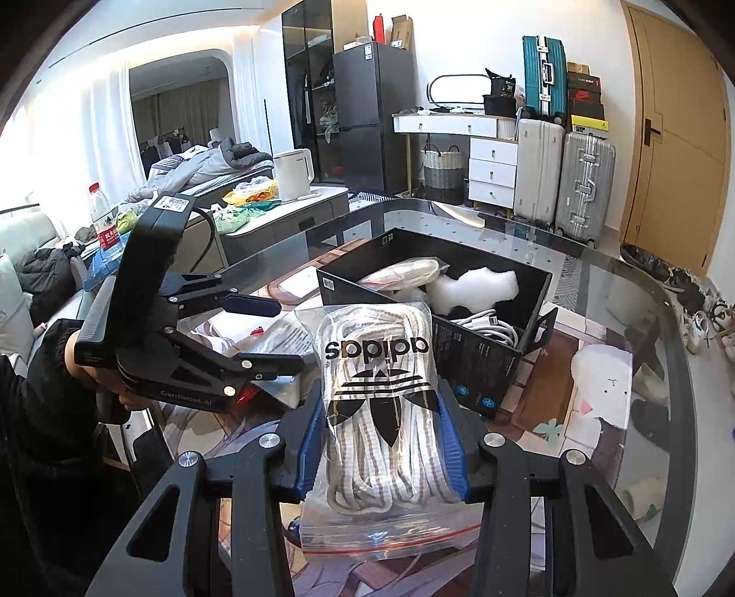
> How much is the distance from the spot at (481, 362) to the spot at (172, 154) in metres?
5.420 m
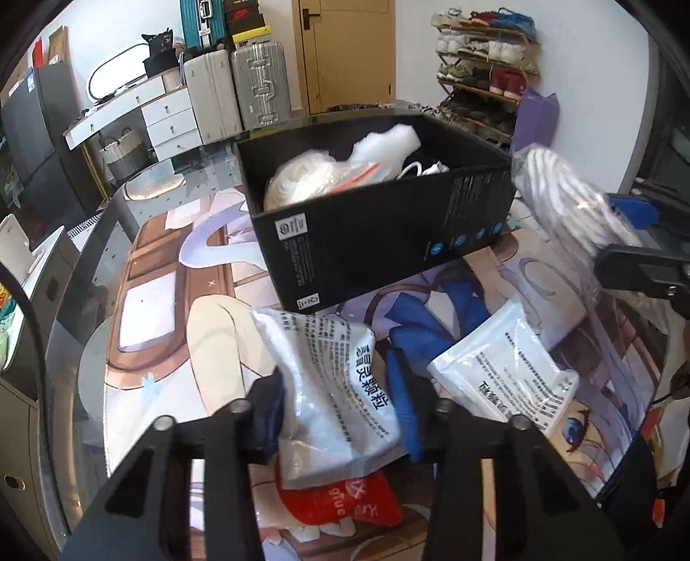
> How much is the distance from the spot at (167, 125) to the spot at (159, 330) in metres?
1.847 m
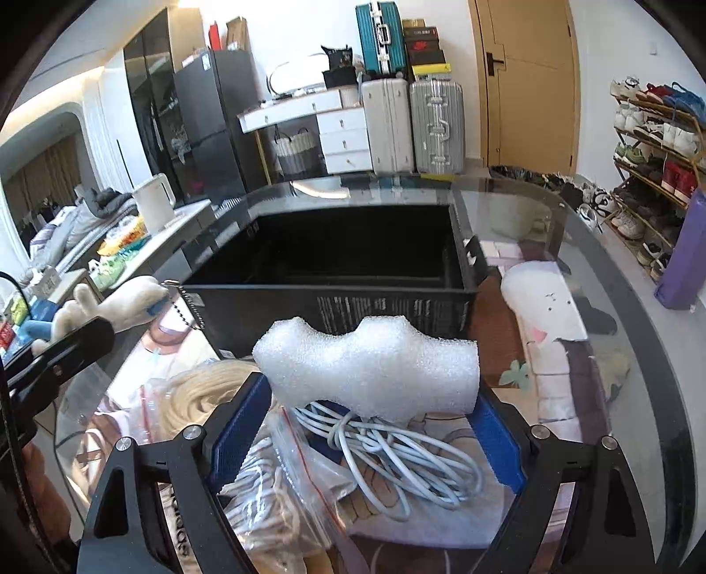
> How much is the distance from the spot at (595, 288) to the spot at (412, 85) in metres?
1.758 m
